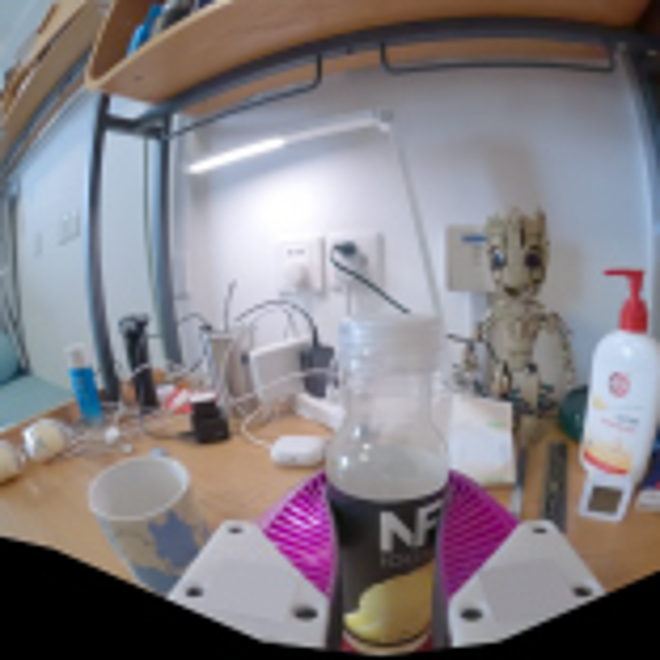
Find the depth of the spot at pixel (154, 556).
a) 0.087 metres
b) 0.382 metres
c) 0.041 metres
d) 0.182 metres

d

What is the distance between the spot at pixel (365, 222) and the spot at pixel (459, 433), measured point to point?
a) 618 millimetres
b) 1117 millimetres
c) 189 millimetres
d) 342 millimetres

d

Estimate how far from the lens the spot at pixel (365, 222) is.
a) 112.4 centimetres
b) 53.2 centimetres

b

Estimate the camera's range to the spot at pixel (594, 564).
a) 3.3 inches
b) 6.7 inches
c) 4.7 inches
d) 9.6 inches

b

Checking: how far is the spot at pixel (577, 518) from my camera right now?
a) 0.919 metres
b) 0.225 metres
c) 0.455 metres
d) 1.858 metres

b

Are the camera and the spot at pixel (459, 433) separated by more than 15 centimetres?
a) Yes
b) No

a

